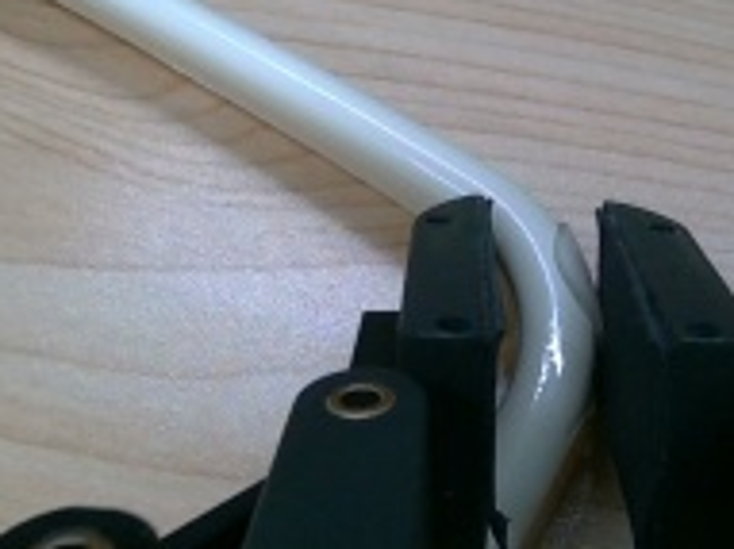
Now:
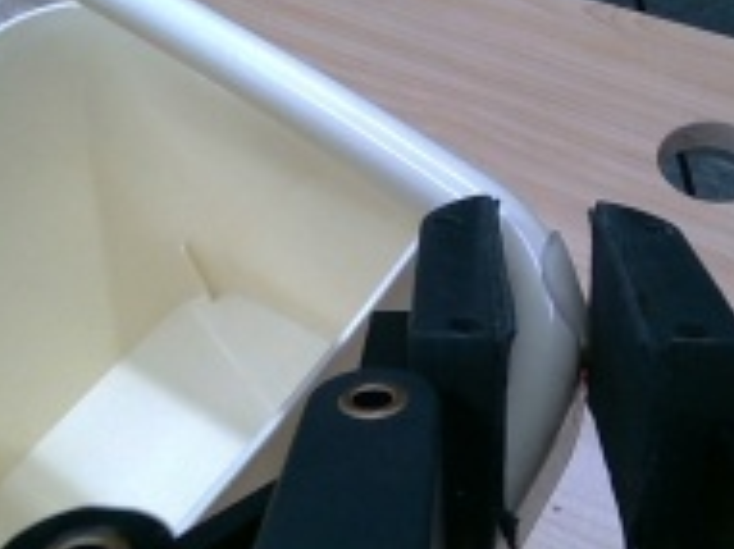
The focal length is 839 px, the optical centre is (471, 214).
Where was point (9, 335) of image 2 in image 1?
out of view
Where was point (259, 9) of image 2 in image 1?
out of view
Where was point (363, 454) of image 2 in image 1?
on the gripper
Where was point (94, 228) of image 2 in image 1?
out of view
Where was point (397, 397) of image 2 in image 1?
on the gripper
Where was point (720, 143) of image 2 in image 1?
out of view
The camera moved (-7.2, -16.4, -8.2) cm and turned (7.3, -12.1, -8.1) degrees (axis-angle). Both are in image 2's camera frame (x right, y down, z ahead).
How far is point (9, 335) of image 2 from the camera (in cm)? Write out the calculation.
Same point in image 1: out of view, so can't triangulate
Depth by eye ≈ 27.7 cm
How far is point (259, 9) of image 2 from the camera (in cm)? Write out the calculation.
Same point in image 1: out of view, so can't triangulate
Depth by eye ≈ 47.8 cm
